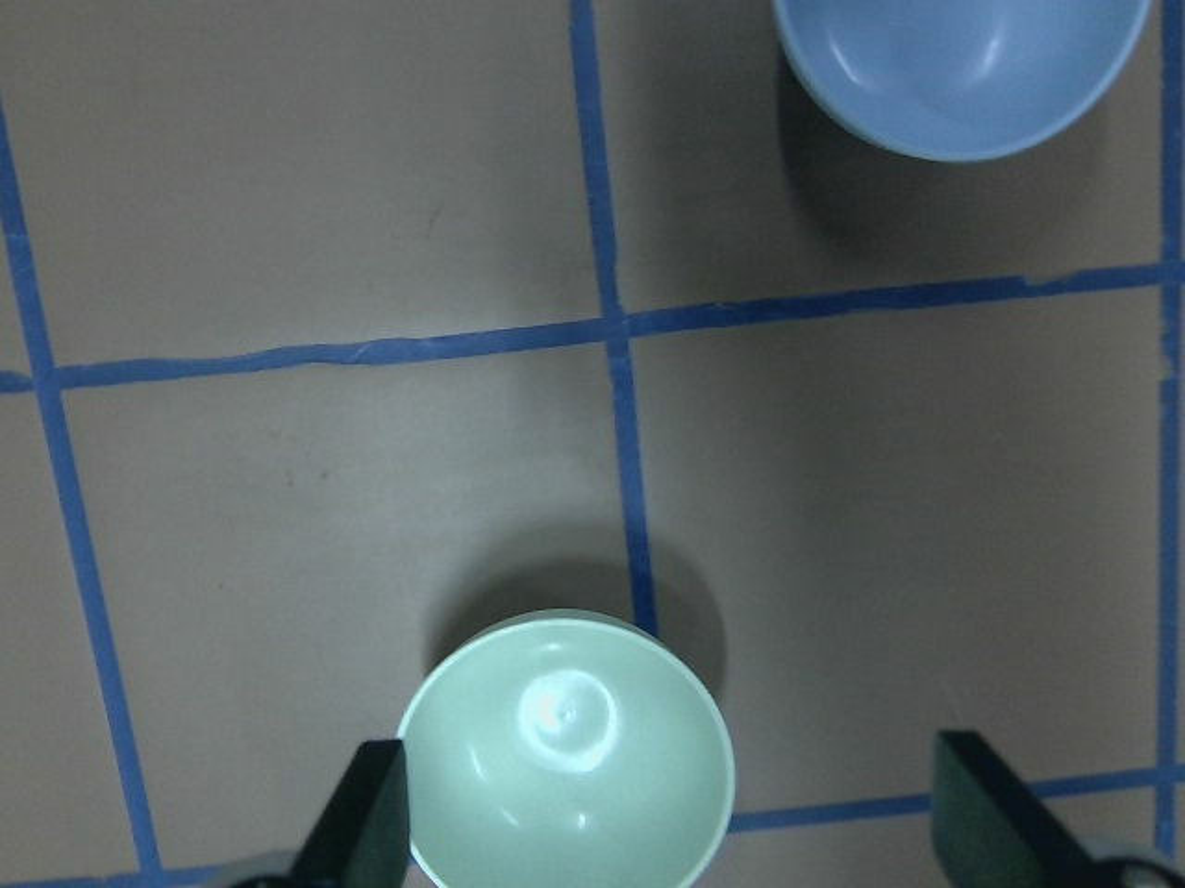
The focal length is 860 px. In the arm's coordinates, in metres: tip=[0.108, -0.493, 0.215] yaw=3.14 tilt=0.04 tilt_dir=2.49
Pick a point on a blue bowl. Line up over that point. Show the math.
Blue bowl: at (932, 78)
Spot straight below the gripper: (612, 508)
Error right in the picture ≈ 0.131 m
Error up in the picture ≈ 0.173 m
Picture right, in the arm's axes = (cos(yaw), sin(yaw)) = (cos(3.14), sin(3.14)) = (-1.000, 0.002)
Picture up, in the arm's axes = (-sin(yaw), cos(yaw)) = (-0.002, -1.000)
Move = error right × picture right + error up × picture up = 0.131 × (-1.000, 0.002) + 0.173 × (-0.002, -1.000) = (-0.131, -0.173) m
Goal = tip + move = (0.108, -0.493) + (-0.131, -0.173) = (-0.023, -0.666) m
Distance to move = √((-0.131)² + (-0.173)²) = 0.217 m
Already lined up (within 0.02 m)? 0.217 ≥ 0.02, so no
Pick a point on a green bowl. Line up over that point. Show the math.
Green bowl: at (569, 750)
Spot straight below the gripper: (612, 508)
Error right in the picture ≈ -0.022 m
Error up in the picture ≈ -0.110 m
Picture right, in the arm's axes = (cos(yaw), sin(yaw)) = (cos(3.14), sin(3.14)) = (-1.000, 0.002)
Picture up, in the arm's axes = (-sin(yaw), cos(yaw)) = (-0.002, -1.000)
Move = error right × picture right + error up × picture up = -0.022 × (-1.000, 0.002) + (-0.110) × (-0.002, -1.000) = (0.022, 0.110) m
Goal = tip + move = (0.108, -0.493) + (0.022, 0.110) = (0.130, -0.383) m
Distance to move = √(0.022² + 0.110²) = 0.112 m
Already lined up (within 0.02 m)? 0.112 ≥ 0.02, so no
